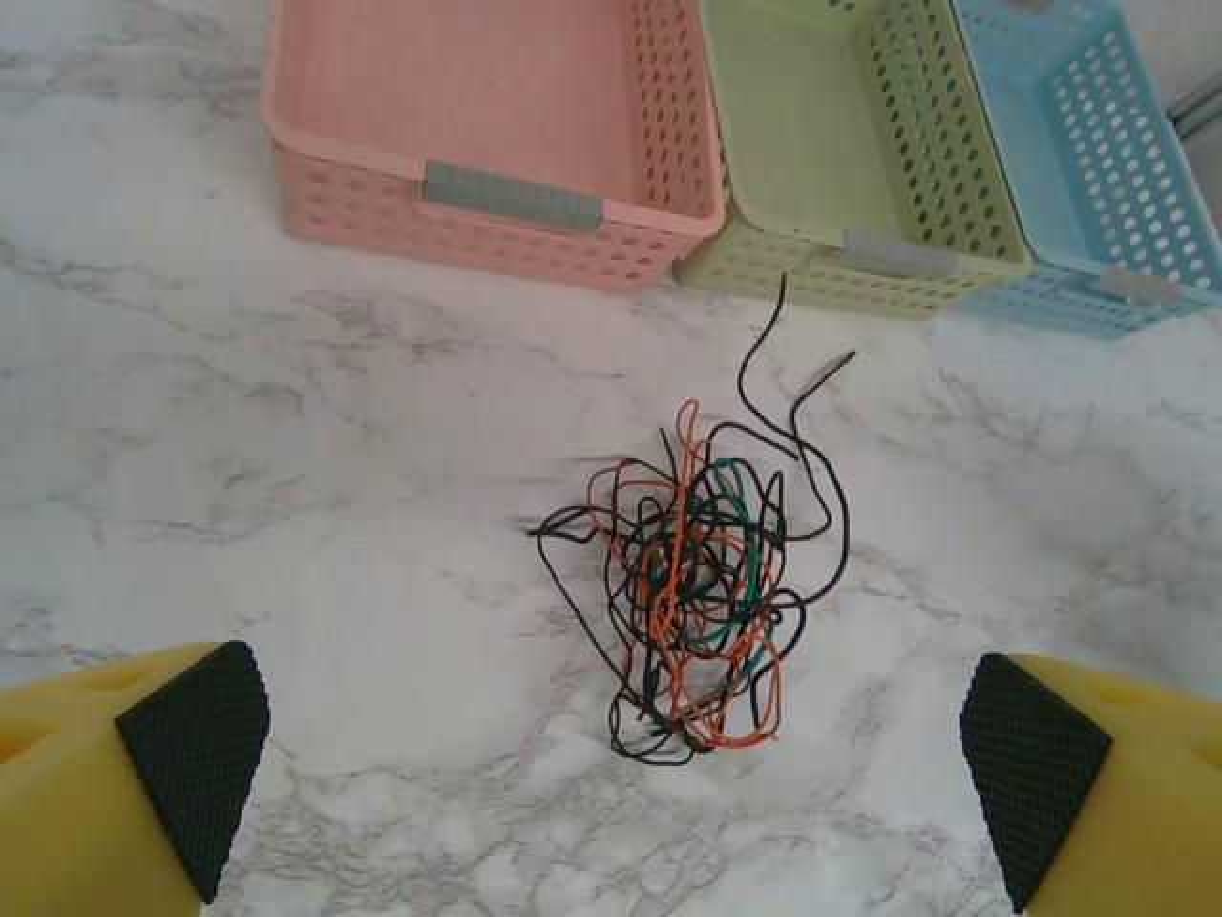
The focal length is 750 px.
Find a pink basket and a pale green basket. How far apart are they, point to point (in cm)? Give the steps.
Pink basket: at (531, 138), depth ≈ 43.8 cm
Pale green basket: at (867, 191), depth ≈ 53.4 cm
Difference across the image ≈ 23.2 cm
Depth difference = 53.4 − 43.8 = 9.6 cm
Distance = √(difference across the image² + depth difference²) = √(23.2² + 9.6²) = 25.1 cm
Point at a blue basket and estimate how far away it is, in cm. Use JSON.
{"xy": [1121, 239], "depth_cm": 59.3}
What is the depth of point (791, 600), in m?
0.398
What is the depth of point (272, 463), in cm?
32.8
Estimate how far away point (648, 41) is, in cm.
45.7
